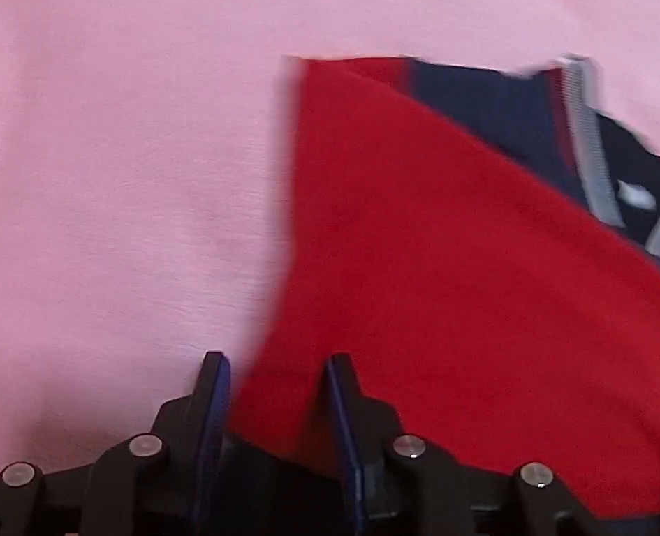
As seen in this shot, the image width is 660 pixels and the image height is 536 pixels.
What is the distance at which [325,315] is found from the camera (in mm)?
126

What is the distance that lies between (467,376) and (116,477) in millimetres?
105

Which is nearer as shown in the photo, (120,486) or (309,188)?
(120,486)

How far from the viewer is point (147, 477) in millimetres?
67

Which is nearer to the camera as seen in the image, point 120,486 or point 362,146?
point 120,486

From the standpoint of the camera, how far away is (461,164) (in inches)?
5.71

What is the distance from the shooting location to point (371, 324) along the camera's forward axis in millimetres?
127

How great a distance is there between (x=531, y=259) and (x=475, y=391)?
0.05 metres

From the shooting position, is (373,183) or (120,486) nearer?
(120,486)

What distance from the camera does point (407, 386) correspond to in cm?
12.7

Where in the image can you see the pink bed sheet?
(8, 157)

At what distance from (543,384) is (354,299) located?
7.5 centimetres

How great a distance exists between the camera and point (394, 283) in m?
0.13

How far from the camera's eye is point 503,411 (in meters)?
0.13

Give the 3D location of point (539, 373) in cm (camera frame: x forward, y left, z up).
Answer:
(13.3, -7.3, -3.6)

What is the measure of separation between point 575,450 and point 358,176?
129 mm

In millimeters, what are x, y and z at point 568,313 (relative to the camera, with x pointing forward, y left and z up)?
(139, -87, -17)

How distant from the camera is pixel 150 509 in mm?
61
